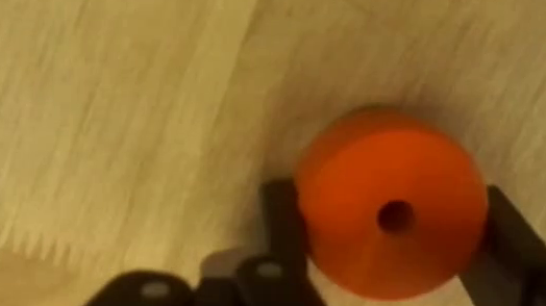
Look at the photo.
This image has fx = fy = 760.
- What is the depth value of the orange disc at (369, 170) (centimetres)?
- Approximately 15.0 centimetres
- Quick one: depth of the point at (228, 128) (centimetres)?
- Approximately 16.6 centimetres
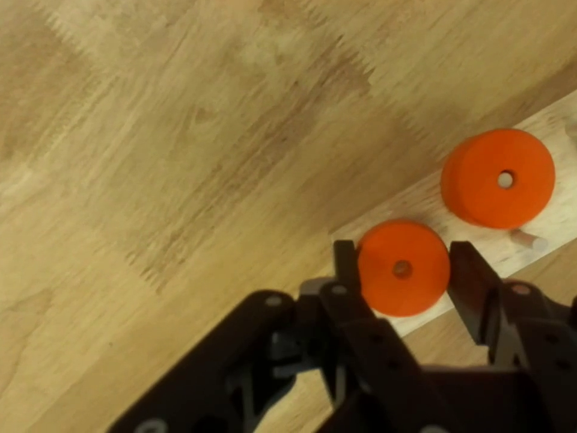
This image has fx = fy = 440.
- What is the depth value of the thicker orange disc at (497, 186) (centimetres)?
- Approximately 15.1 centimetres
- Quick one: depth of the point at (42, 70) (centimetres)?
- Approximately 19.5 centimetres
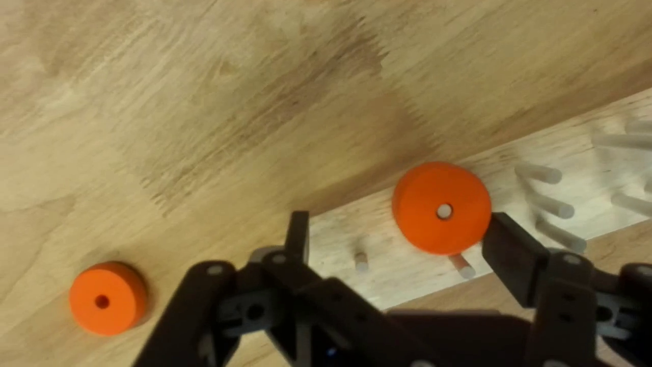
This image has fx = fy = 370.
- What is the depth value of the short rod at (361, 261) (centimetres)?
- Approximately 17.6 centimetres
- Quick one: depth of the wooden rack at (377, 227) (centimetres)?
- Approximately 18.1 centimetres
